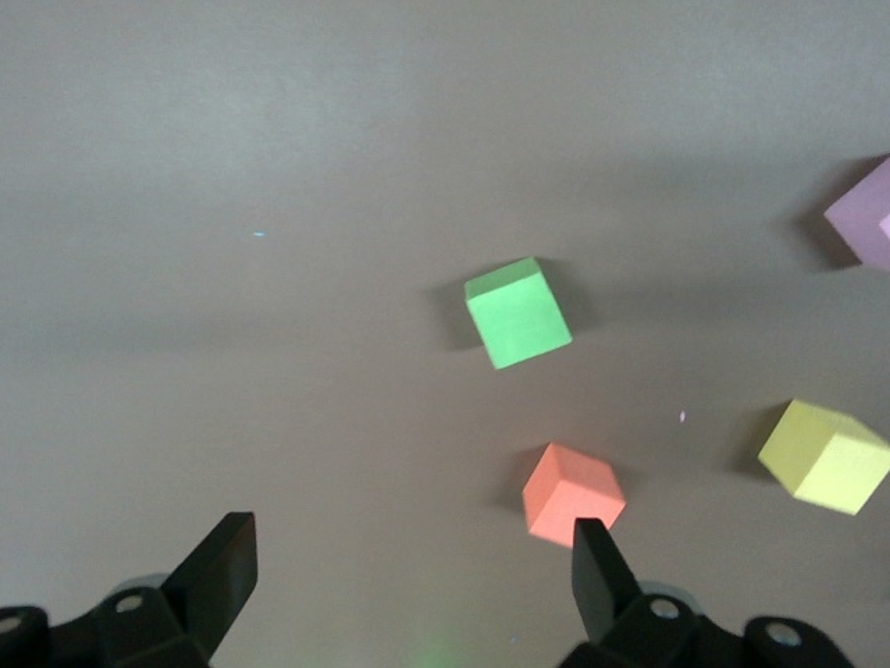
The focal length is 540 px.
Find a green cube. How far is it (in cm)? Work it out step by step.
Pixel: (516, 312)
Opposite edges: (477, 330), (554, 296)
Apparent size = √((554 - 477)² + (330 - 296)²) = 84 px
True size ≈ 6.0 cm
Distance = focal length · true size / apparent size = 540 · 6.0 / 84 = 38.6 cm
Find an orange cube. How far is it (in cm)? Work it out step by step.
Pixel: (572, 491)
Opposite edges: (524, 511), (612, 470)
Apparent size = √((612 - 524)² + (511 - 470)²) = 97 px
True size ≈ 8.8 cm
Distance = focal length · true size / apparent size = 540 · 8.8 / 97 = 49.0 cm
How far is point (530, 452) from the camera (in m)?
0.50
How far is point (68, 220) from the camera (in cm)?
43.6
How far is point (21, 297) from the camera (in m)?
0.46
